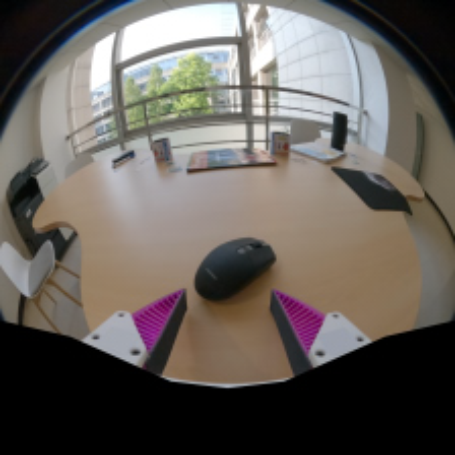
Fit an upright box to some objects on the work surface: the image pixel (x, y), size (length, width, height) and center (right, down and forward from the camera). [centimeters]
black computer mouse: [232, 265]; [10.3, 5.2, 3.9]; [0.8, 4.9, 21.0] cm

